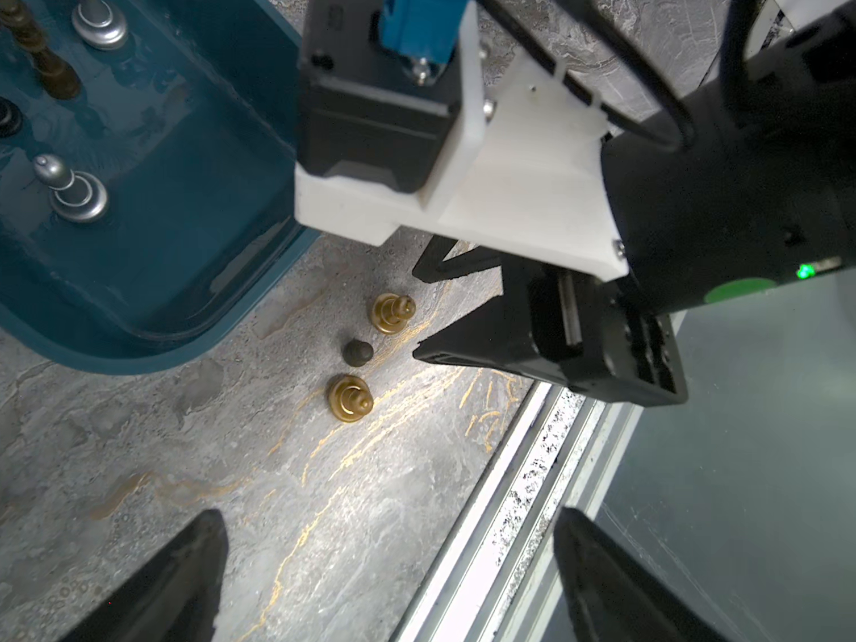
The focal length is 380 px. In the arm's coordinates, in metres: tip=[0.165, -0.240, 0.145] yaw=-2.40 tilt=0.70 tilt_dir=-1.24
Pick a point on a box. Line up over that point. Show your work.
Box: at (211, 171)
Spot straight below the gripper: (320, 448)
Offset right in the picture ≈ -0.067 m
Offset up in the picture ≈ 0.147 m
Picture right, in the arm's axes = (cos(yaw), sin(yaw)) = (cos(-2.40), sin(-2.40)) = (-0.737, -0.675)
Picture up, in the arm's axes = (-sin(yaw), cos(yaw)) = (0.675, -0.737)
Move = offset right * picture right + offset up * picture up = -0.067 * (-0.737, -0.675) + 0.147 * (0.675, -0.737) = (0.149, -0.063) m
New position = tip + move = (0.165, -0.240) + (0.149, -0.063) = (0.314, -0.303) m
Distance to move = sqrt(0.149^2 + (-0.063)^2) = 0.162 m
Lined up to begin with (within 0.02 m)? 0.162 >= 0.02, so no
